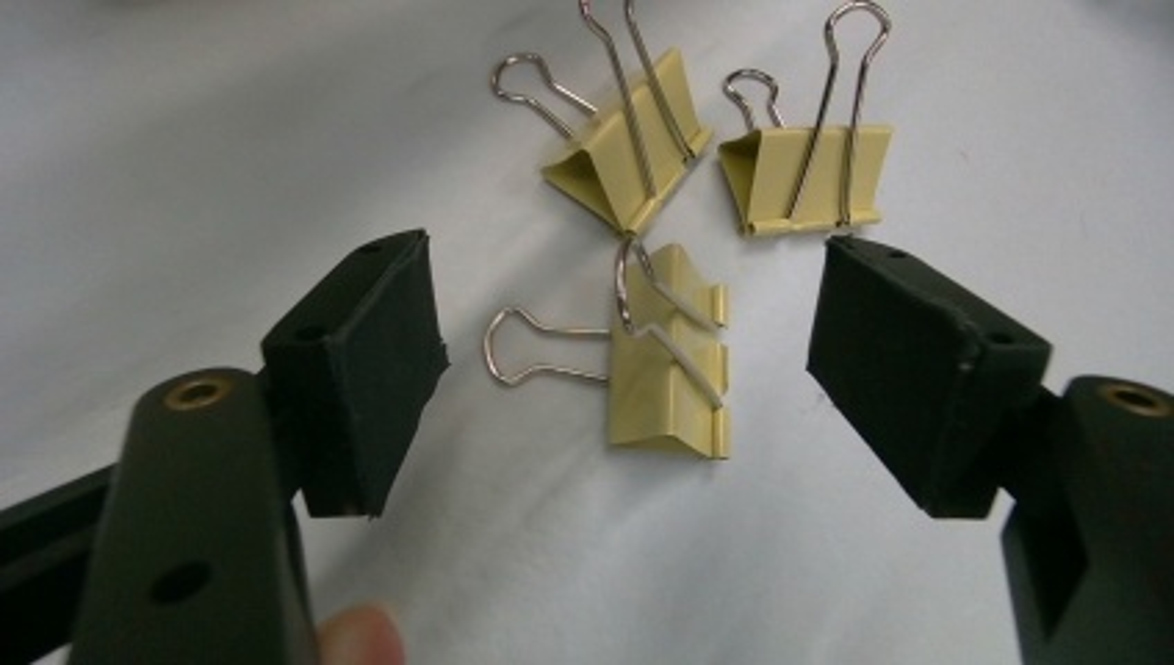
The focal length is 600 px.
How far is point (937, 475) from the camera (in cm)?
8.1
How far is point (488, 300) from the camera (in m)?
0.136
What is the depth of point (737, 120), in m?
0.174
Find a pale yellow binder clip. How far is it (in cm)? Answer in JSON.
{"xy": [665, 380], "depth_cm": 11.9}
